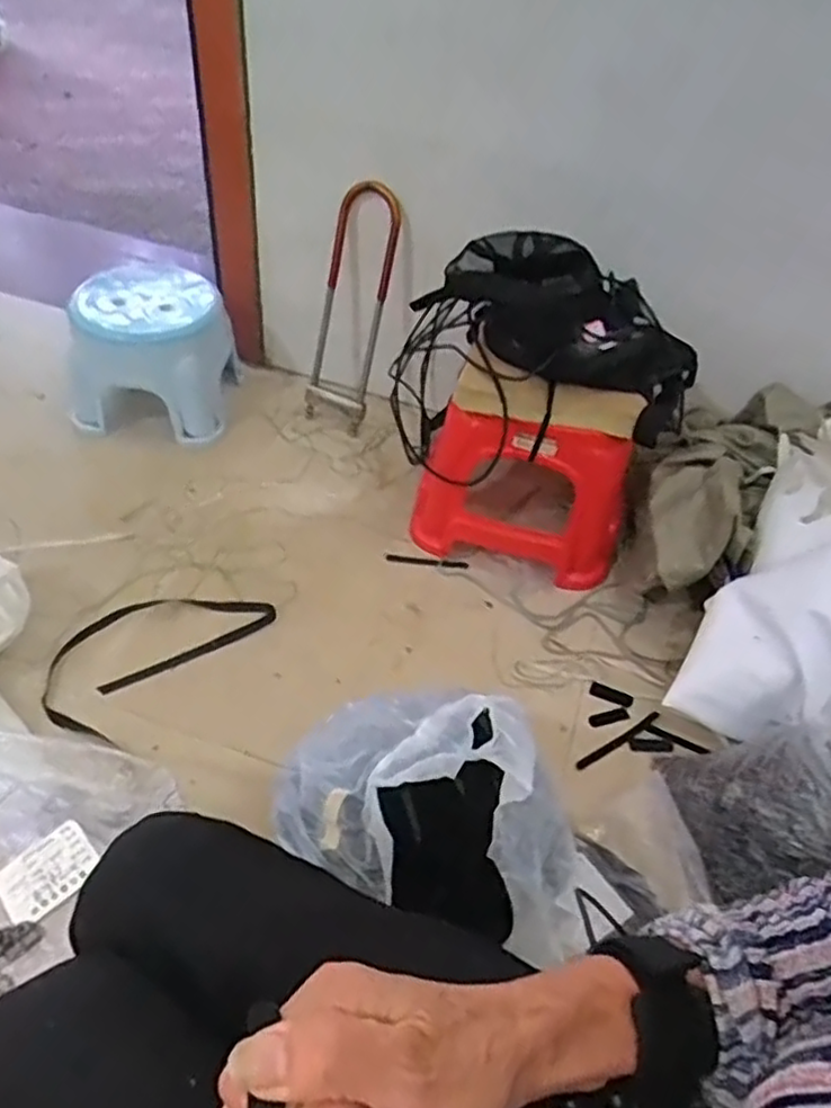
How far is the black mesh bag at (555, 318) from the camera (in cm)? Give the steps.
Endpoints: (450, 261), (684, 399)
Real span ≈ 37.1 cm
Apparent span = sqrt((684 - 450)^2 + (399 - 261)^2) = 272 px
Focal length ≈ 760 px
Distance = focal length * real span / apparent span = 760 * 37.1 / 272 = 103.7 cm
